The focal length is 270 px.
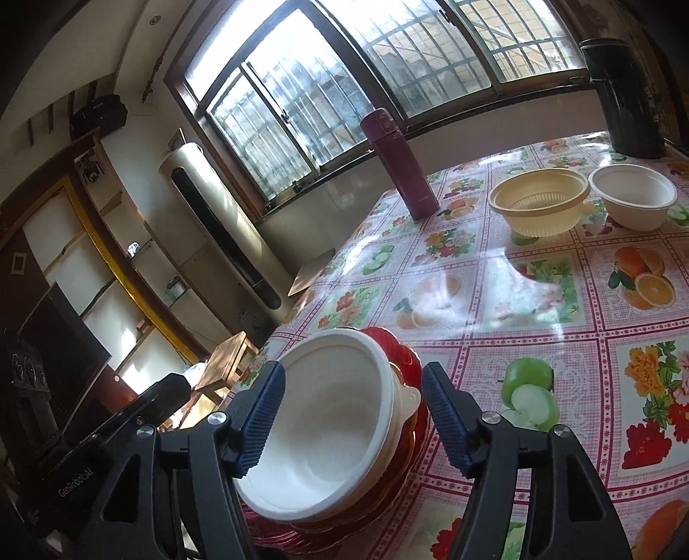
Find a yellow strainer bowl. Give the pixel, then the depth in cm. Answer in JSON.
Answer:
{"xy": [538, 200], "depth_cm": 30.3}

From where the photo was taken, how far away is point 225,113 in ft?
5.302

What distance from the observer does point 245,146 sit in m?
1.830

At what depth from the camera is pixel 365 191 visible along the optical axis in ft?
5.044

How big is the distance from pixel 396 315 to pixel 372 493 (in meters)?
0.217

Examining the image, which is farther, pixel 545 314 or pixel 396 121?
pixel 396 121

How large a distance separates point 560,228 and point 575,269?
2.45 inches

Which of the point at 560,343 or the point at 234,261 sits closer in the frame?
the point at 560,343

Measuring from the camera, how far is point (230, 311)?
6.657 ft

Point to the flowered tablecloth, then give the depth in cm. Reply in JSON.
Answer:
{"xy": [538, 301], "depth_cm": 20.4}

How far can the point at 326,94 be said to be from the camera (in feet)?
4.300

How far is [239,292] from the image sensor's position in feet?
6.971

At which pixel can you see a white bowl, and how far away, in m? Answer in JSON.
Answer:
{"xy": [328, 435], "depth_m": 0.198}

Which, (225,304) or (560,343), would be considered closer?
(560,343)

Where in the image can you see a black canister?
[619,94]

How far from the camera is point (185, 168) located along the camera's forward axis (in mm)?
1475

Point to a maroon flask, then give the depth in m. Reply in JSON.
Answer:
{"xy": [398, 164], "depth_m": 0.451}

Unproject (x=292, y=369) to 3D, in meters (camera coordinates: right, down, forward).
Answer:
(-0.049, 0.061, 0.211)

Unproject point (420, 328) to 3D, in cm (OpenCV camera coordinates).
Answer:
(7.3, 3.3, 27.2)

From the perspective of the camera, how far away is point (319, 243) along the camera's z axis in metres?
1.972

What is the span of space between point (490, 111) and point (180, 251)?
2.223m

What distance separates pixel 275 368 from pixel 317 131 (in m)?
1.840
